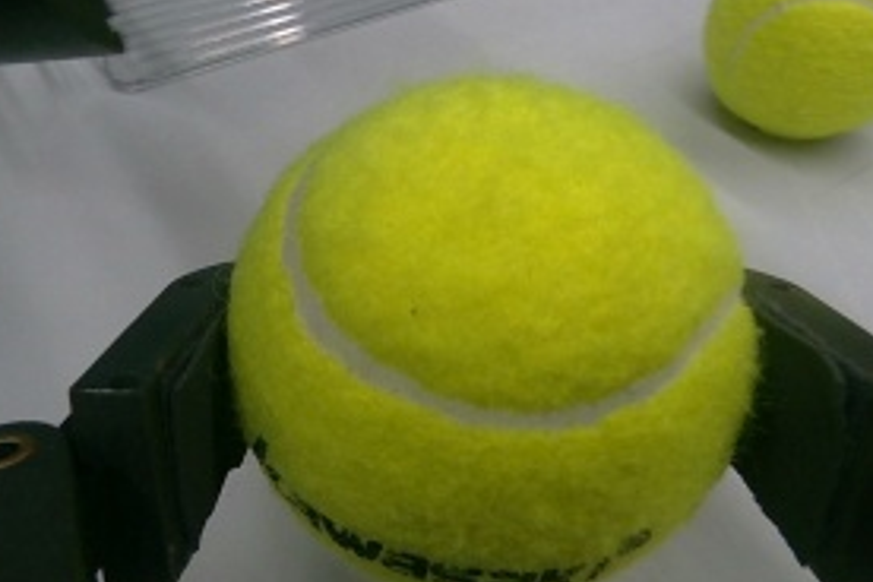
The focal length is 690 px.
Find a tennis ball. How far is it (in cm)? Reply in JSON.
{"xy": [491, 330], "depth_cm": 5.3}
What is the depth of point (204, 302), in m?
0.079
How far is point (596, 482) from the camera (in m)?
0.057
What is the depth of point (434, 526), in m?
0.057
